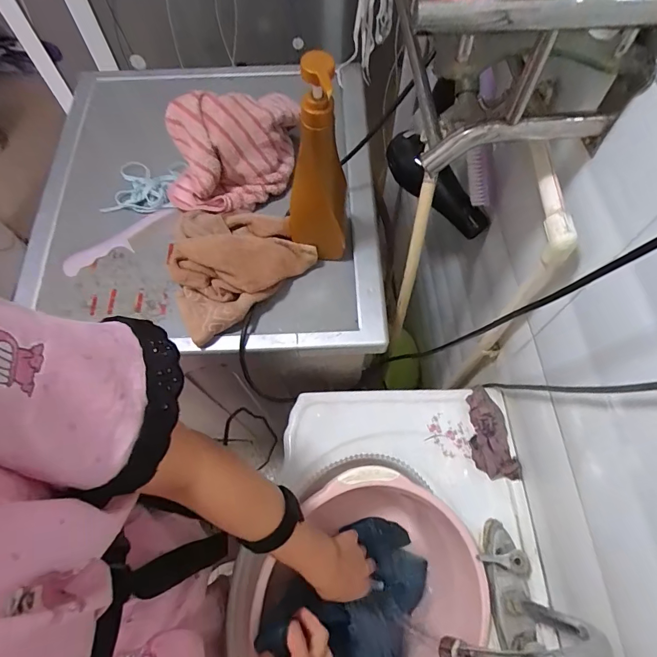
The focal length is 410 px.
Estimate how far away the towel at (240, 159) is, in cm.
63.6
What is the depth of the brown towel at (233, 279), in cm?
59.4
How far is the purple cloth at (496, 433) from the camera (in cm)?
64.0
